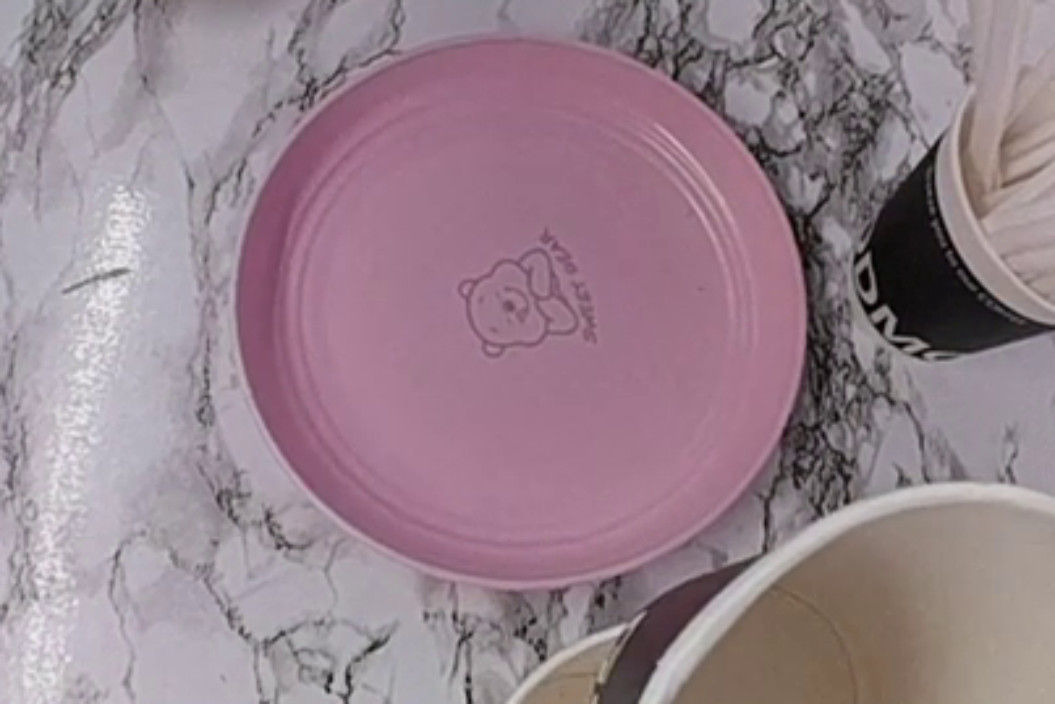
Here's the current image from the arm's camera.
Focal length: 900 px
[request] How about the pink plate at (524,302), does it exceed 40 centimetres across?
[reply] No
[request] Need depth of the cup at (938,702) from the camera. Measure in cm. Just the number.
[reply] 14.2
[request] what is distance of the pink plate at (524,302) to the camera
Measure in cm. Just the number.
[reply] 32.2
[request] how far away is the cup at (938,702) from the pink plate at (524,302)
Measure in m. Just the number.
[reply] 0.214
